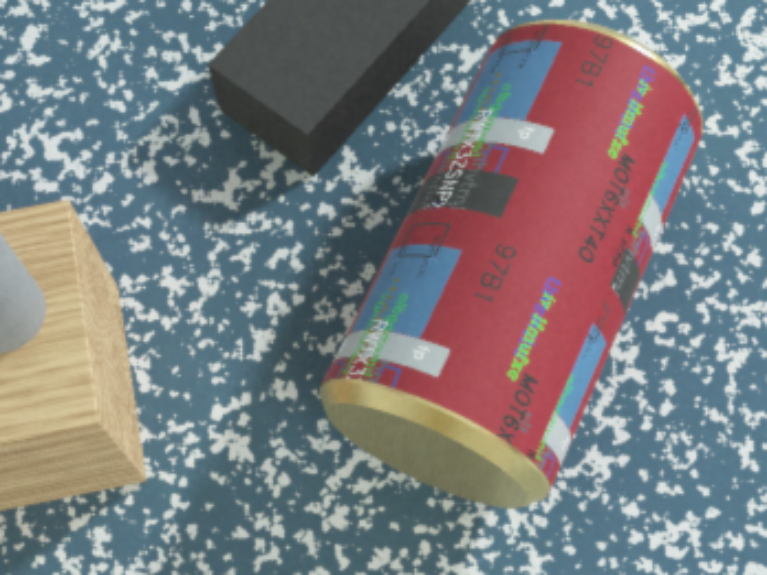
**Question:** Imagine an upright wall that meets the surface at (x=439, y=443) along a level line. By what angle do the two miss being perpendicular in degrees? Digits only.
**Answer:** 89

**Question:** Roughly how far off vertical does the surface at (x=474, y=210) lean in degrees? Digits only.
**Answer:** 67

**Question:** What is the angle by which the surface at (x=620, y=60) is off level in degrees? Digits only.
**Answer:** 9

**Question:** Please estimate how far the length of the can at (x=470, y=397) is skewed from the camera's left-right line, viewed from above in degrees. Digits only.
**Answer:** 65

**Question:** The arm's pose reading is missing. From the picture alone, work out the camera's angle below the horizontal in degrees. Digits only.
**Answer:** 68

